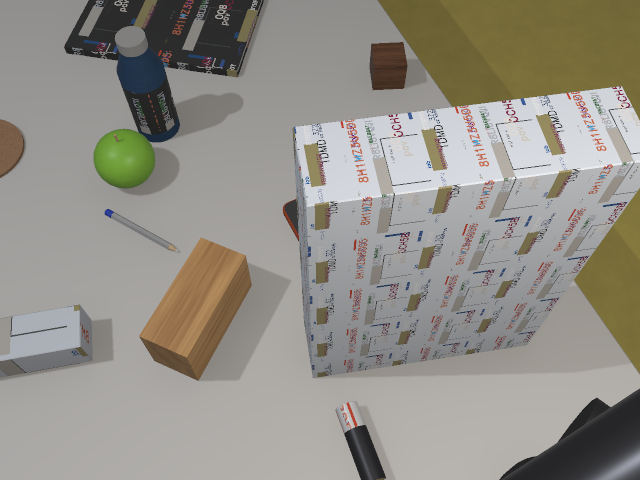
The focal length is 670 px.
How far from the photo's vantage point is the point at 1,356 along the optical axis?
1.965 ft

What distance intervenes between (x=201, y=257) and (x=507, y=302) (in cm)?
27.7

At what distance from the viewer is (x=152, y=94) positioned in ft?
2.313

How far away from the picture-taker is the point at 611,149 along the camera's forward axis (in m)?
0.392

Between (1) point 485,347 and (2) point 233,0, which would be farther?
(2) point 233,0

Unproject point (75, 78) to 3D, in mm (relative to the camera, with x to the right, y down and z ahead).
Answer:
(-300, -198, 821)

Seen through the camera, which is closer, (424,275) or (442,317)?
(424,275)

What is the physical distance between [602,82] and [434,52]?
17.99 inches

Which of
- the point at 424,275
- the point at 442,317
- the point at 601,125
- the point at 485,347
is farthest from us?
the point at 485,347

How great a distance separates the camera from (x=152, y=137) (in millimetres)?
762

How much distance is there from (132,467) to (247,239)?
248mm

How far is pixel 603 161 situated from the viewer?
388 mm

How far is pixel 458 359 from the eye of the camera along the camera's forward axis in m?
0.636

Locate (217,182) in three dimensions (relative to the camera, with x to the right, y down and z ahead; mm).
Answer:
(-114, -64, 741)

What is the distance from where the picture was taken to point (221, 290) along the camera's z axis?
23.81 inches

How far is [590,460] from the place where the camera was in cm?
24.5

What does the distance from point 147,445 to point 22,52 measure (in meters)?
0.535
